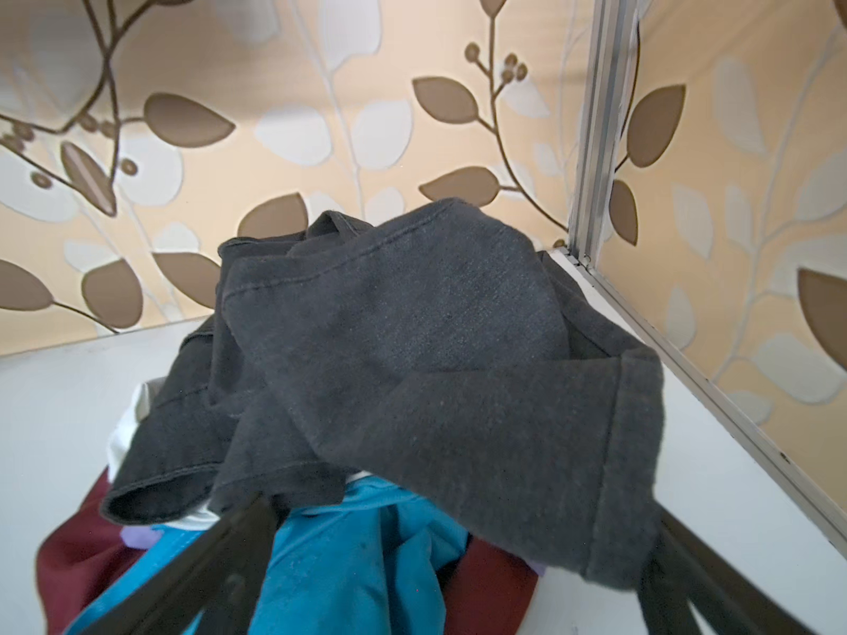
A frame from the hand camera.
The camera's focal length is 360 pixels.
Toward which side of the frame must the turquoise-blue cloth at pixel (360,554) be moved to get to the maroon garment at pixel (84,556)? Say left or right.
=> Left.
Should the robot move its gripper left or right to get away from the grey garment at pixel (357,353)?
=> Right.
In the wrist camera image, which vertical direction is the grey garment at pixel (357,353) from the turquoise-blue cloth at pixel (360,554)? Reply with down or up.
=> Up.
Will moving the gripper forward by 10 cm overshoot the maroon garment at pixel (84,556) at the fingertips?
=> Yes.
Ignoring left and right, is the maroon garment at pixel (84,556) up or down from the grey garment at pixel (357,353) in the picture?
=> Down.
